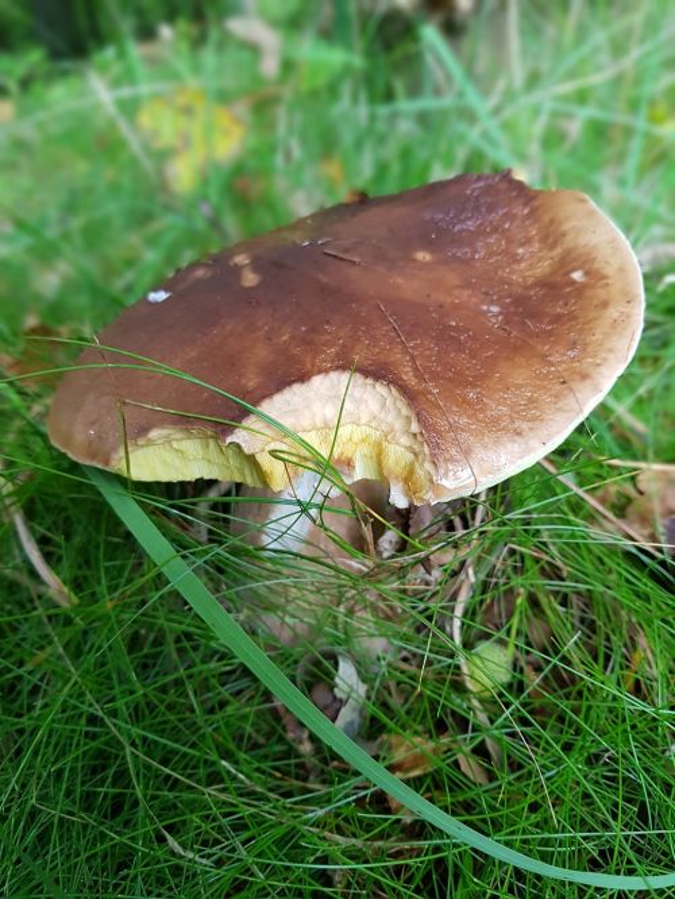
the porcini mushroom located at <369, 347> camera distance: 253mm.
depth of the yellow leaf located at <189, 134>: 530mm.
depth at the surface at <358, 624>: 281mm.
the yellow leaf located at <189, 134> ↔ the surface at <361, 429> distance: 335mm.
